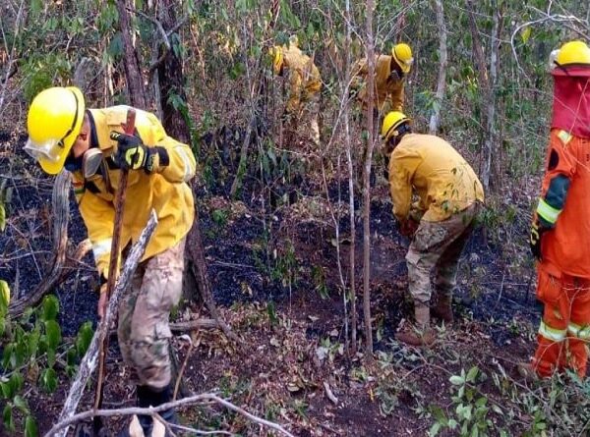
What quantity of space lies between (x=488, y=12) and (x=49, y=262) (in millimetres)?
3948

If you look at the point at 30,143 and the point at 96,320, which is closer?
the point at 30,143

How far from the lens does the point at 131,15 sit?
382 cm

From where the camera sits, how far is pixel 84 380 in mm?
1774

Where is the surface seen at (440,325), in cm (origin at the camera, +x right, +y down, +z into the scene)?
(101, 74, 454)

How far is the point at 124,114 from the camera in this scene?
289 cm

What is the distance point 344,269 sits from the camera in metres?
5.16

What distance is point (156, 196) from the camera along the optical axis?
3207 mm

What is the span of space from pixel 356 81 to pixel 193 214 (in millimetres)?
1561

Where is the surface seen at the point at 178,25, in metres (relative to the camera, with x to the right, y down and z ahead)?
(-0.63, -1.05, 3.54)

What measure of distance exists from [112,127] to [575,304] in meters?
2.68

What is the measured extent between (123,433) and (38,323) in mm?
827

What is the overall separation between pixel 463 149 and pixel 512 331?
8.10 feet

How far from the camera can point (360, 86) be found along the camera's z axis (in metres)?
4.09

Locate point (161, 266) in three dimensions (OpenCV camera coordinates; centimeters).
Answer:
(-65, 23, 317)

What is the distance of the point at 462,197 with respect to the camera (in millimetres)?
4207

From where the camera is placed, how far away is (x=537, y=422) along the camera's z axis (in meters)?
3.23

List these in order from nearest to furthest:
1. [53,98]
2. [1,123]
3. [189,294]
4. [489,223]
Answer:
[53,98] → [189,294] → [489,223] → [1,123]

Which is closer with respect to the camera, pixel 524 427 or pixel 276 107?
pixel 524 427

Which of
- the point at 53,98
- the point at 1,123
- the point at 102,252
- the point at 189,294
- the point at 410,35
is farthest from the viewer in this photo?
the point at 410,35

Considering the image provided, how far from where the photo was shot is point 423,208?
181 inches

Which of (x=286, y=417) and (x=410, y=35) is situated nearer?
(x=286, y=417)

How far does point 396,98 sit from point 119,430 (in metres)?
4.30
